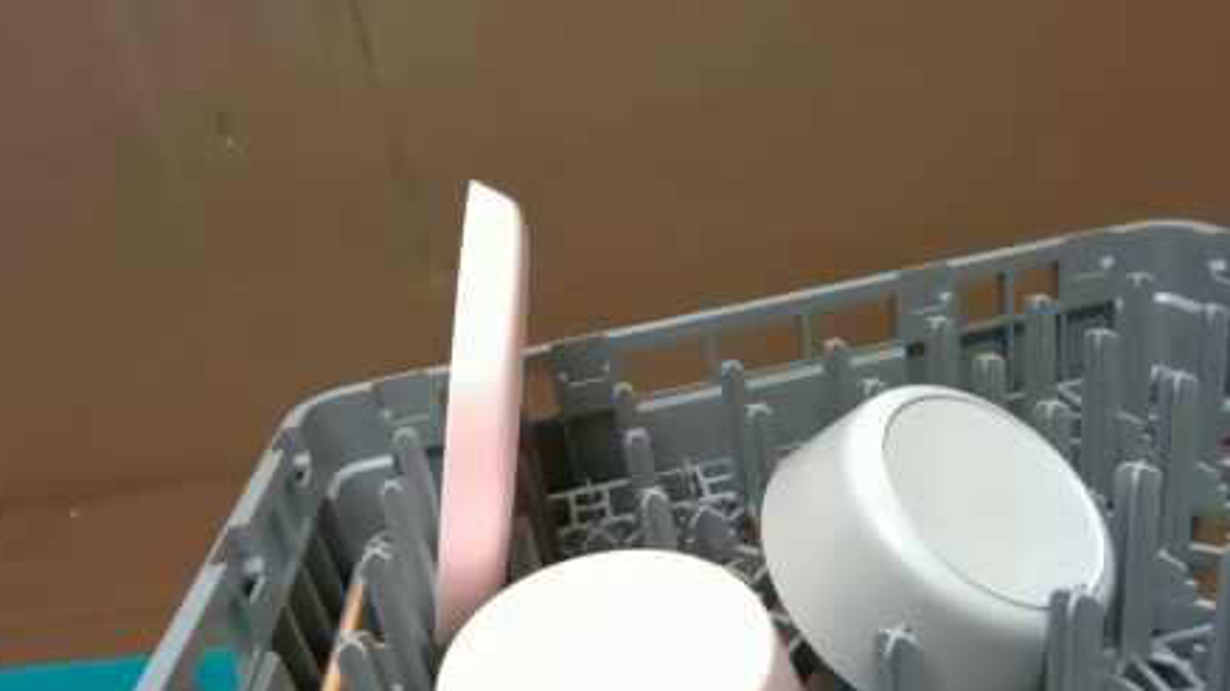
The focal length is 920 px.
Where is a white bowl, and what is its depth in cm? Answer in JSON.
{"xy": [930, 523], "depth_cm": 26.5}
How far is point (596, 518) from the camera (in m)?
0.482
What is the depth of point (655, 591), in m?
0.277
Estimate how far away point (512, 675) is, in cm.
25.6
